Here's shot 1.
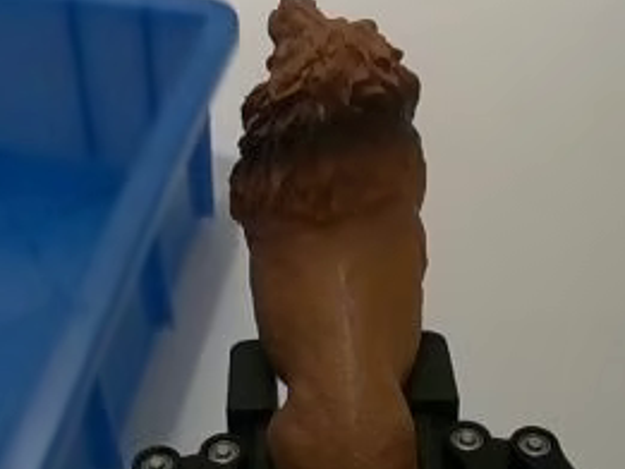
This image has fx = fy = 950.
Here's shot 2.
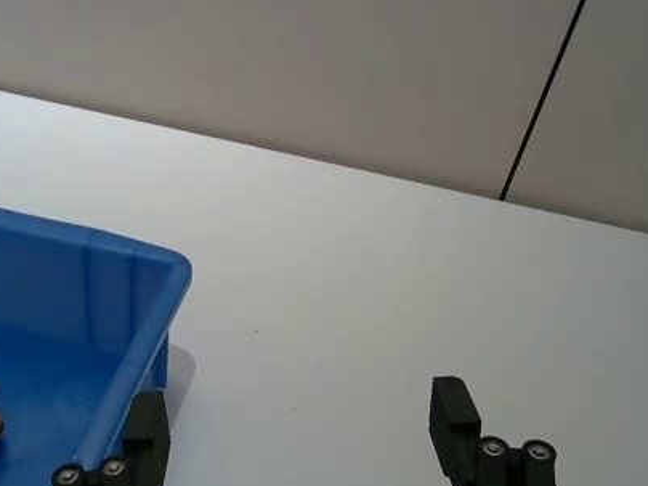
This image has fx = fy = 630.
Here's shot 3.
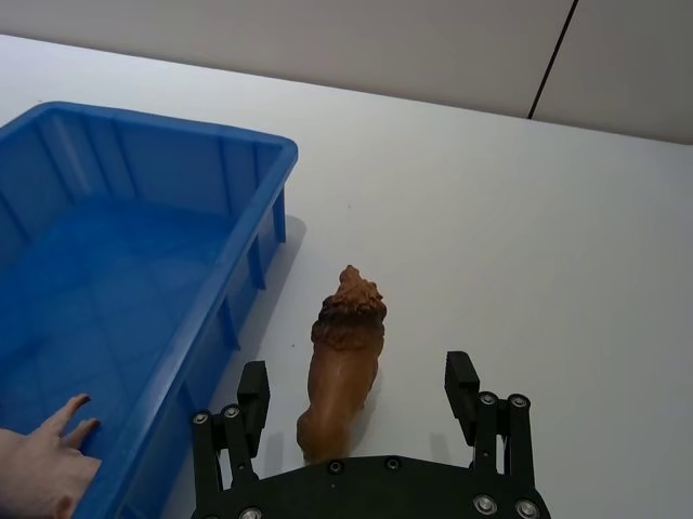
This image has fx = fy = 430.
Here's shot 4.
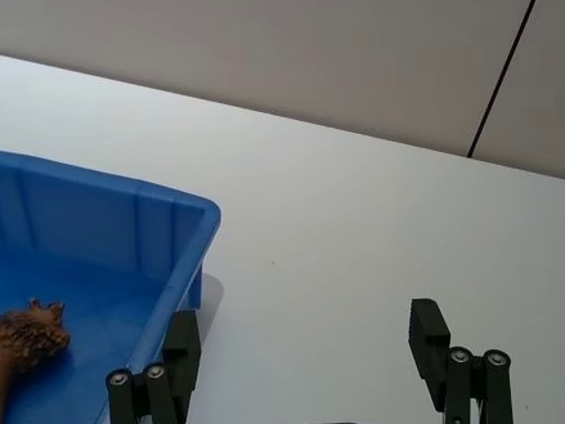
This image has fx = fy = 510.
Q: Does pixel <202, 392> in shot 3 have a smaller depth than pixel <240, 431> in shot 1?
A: No
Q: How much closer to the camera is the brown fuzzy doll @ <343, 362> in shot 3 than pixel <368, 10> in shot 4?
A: 28.3 cm
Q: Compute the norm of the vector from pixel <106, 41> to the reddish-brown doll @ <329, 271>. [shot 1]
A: 16.2 cm
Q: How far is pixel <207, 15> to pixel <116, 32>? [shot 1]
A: 3.1 cm
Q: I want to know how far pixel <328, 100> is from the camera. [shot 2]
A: 52.4 cm
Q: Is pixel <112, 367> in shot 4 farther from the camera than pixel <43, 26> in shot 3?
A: No
